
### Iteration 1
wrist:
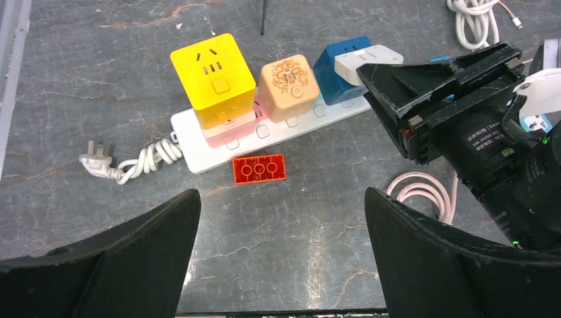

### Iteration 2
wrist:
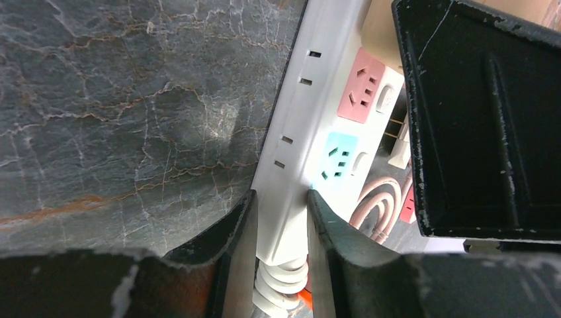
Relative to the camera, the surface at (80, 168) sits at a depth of four inches.
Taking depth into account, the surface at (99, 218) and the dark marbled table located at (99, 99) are two inches apart.
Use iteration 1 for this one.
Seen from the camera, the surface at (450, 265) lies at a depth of three inches.
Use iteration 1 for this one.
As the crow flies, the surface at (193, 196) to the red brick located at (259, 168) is nine inches.
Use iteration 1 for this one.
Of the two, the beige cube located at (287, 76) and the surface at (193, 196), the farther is the beige cube located at (287, 76).
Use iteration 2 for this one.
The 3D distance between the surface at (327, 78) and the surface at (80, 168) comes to four inches.
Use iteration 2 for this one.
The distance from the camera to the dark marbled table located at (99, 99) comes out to four inches.
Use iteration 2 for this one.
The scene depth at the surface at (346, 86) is five inches.
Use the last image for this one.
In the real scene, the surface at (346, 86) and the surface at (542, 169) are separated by three inches, point to point.
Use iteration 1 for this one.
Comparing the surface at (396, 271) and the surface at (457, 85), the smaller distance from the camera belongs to the surface at (396, 271).
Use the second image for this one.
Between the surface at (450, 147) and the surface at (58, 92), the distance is five inches.
